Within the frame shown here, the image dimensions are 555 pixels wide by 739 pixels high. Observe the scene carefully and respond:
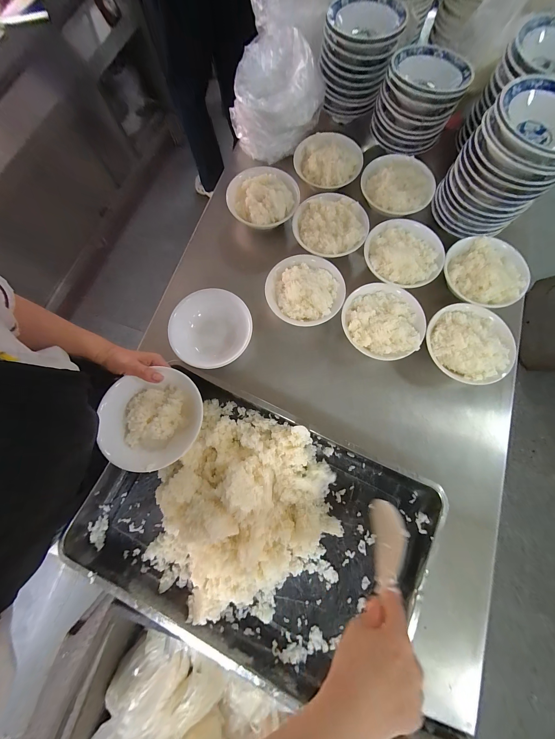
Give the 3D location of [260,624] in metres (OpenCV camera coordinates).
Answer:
(-0.030, 0.445, 0.424)

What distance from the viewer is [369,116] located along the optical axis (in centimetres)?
72.2

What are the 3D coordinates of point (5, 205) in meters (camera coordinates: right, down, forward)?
(-1.437, -0.867, 1.289)

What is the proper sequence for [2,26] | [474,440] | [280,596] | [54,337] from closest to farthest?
[54,337] → [280,596] → [474,440] → [2,26]

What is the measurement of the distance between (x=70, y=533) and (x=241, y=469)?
0.35m

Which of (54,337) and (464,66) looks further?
(464,66)

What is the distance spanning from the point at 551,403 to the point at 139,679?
2534 mm

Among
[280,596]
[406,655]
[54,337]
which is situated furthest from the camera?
[280,596]

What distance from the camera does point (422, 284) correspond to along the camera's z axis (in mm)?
530

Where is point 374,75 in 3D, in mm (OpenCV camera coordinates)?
(248, -751, 621)

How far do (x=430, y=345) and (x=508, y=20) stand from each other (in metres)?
0.77

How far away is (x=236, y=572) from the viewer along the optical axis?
395 millimetres

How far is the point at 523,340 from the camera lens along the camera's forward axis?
1.68 m

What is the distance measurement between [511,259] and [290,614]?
849 mm

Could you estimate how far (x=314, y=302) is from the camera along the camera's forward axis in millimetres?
512

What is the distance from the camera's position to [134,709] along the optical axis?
1.598ft

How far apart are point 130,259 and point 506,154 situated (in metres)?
1.80

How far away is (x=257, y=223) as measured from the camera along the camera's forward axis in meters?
0.57

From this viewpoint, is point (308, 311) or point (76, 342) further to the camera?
point (308, 311)

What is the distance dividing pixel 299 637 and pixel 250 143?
112.2 centimetres

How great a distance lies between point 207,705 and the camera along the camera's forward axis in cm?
53.9

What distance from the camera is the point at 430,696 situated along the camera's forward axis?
0.41 metres

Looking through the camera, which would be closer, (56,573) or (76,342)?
(76,342)
